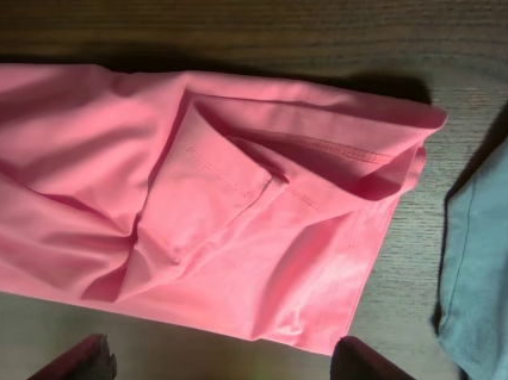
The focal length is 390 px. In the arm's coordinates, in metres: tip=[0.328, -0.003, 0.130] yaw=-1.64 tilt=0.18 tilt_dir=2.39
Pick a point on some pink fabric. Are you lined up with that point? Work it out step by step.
Pink fabric: pixel (167, 197)
Where the gripper would land: (247, 165)
Gap right in the image ≈ -0.042 m
Gap up in the image ≈ -0.023 m
Image right, in the arm's axes = (cos(yaw), sin(yaw)) = (cos(-1.64), sin(-1.64)) = (-0.069, -0.998)
Image up, in the arm's axes = (-sin(yaw), cos(yaw)) = (0.998, -0.069)
Move = gap right * image right + gap up * image up = -0.042 * (-0.069, -0.998) + (-0.023) * (0.998, -0.069) = (-0.020, 0.044) m
Target = tip + move = (0.328, -0.003) + (-0.020, 0.044) = (0.308, 0.041) m
Distance to move = sqrt((-0.020)^2 + 0.044^2) = 0.048 m
Lined up (within 0.02 m)? 0.048 >= 0.02, so no
